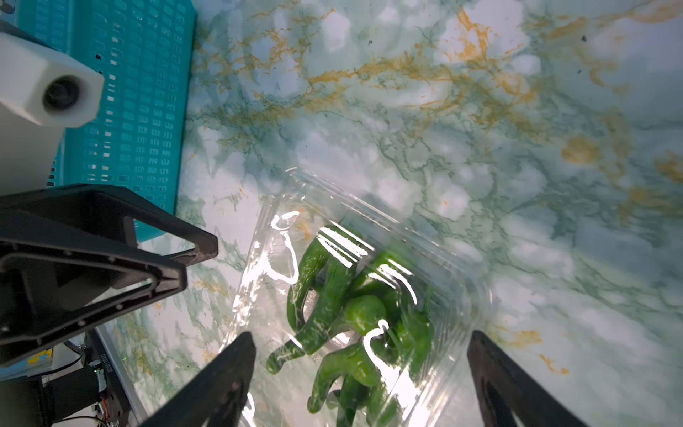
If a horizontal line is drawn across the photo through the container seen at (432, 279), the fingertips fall below it.
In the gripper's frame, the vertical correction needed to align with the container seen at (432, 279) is 24 millimetres down.
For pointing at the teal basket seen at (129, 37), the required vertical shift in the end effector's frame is up.
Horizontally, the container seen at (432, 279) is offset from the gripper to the right.
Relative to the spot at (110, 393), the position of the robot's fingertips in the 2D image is higher.
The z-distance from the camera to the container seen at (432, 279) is 161 millimetres.
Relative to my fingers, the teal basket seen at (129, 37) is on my left.
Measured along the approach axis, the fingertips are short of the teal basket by 221 millimetres.
